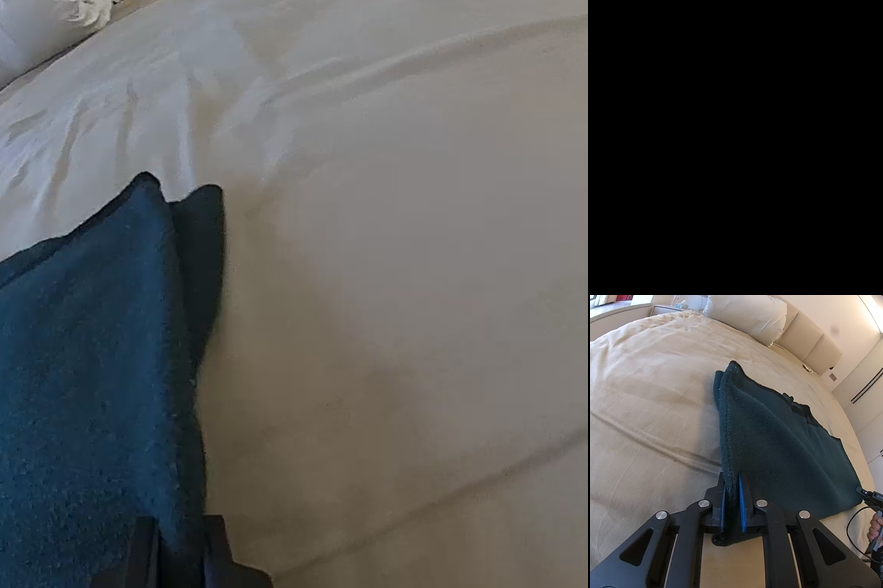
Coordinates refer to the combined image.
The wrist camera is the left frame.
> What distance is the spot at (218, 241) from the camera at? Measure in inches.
~8.7 inches
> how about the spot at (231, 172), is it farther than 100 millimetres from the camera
Yes
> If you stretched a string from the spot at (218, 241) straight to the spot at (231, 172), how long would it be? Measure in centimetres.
~7.0 centimetres
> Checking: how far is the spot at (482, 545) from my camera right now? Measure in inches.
~4.4 inches
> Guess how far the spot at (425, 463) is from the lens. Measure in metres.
~0.133 metres
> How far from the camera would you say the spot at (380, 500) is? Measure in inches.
~5.1 inches
